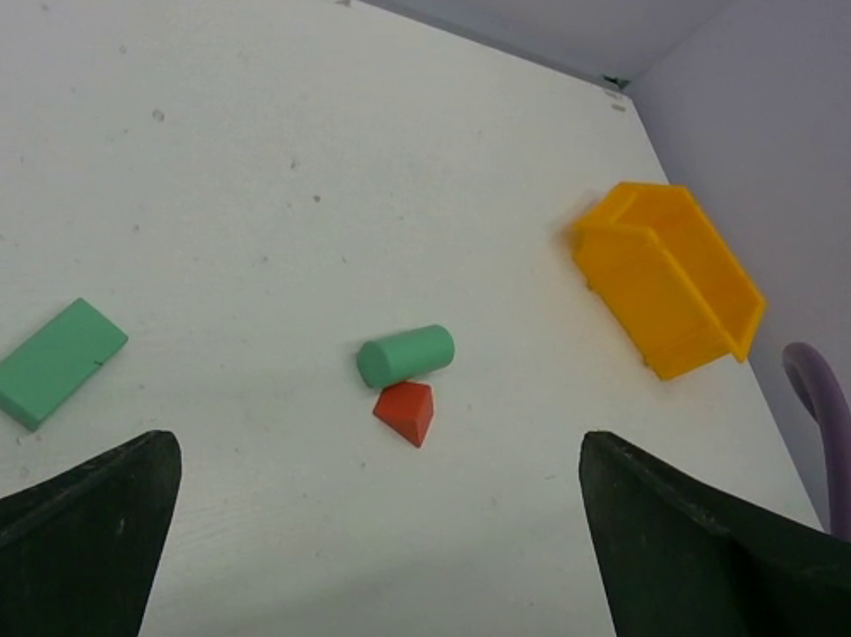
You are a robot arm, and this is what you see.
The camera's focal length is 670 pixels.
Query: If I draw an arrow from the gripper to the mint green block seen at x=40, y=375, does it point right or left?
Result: Left
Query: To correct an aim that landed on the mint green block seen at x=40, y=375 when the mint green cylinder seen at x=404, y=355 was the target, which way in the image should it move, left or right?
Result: Right
